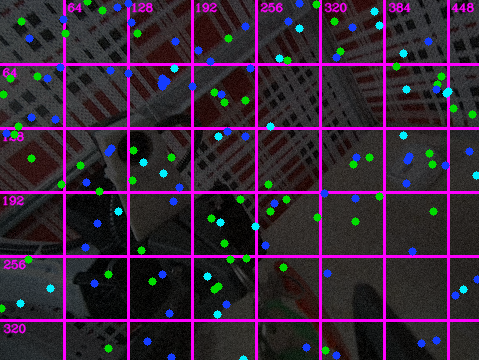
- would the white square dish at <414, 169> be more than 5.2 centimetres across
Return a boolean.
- true
